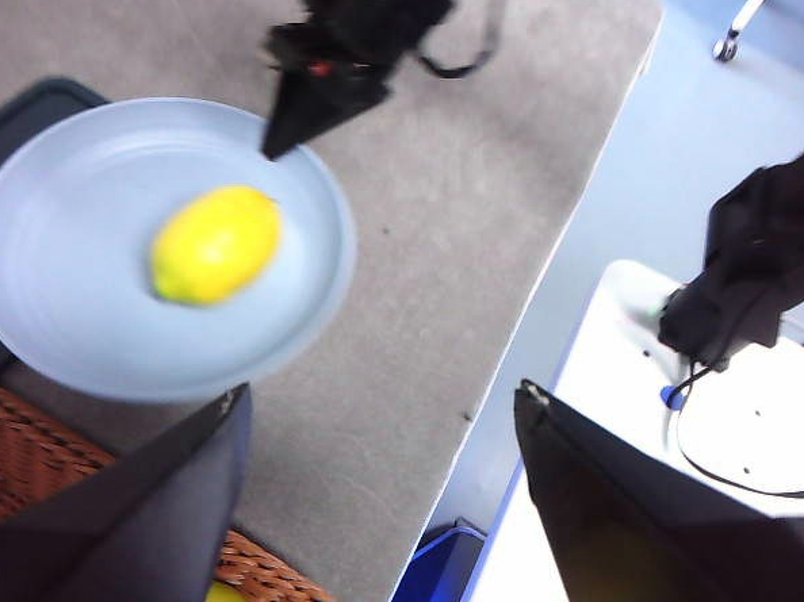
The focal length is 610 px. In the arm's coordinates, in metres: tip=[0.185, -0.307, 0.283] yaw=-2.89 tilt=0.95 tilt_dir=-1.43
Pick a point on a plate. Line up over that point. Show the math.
Plate: pixel (65, 264)
Going straight down, the gripper lands at: (314, 582)
Offset right in the picture ~ -0.162 m
Offset up in the picture ~ 0.164 m
Picture right, in the arm's axes = (cos(yaw), sin(yaw)) = (cos(-2.89), sin(-2.89)) = (-0.969, -0.249)
Picture up, in the arm's axes = (-sin(yaw), cos(yaw)) = (0.249, -0.969)
Move = offset right * picture right + offset up * picture up = -0.162 * (-0.969, -0.249) + 0.164 * (0.249, -0.969) = (0.198, -0.119) m
New position = tip + move = (0.185, -0.307) + (0.198, -0.119) = (0.383, -0.426) m
Distance to move = sqrt(0.198**2 + (-0.119)**2) = 0.231 m
Lined up before the move (within 0.02 m)? 0.231 >= 0.02, so no
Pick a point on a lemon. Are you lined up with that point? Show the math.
Lemon: pixel (215, 242)
Going straight down, the gripper lands at: (314, 582)
Offset right in the picture ~ -0.073 m
Offset up in the picture ~ 0.170 m
Picture right, in the arm's axes = (cos(yaw), sin(yaw)) = (cos(-2.89), sin(-2.89)) = (-0.969, -0.249)
Picture up, in the arm's axes = (-sin(yaw), cos(yaw)) = (0.249, -0.969)
Move = offset right * picture right + offset up * picture up = -0.073 * (-0.969, -0.249) + 0.170 * (0.249, -0.969) = (0.113, -0.147) m
New position = tip + move = (0.185, -0.307) + (0.113, -0.147) = (0.298, -0.454) m
Distance to move = sqrt(0.113**2 + (-0.147)**2) = 0.185 m
Lined up (within 0.02 m)? 0.185 >= 0.02, so no
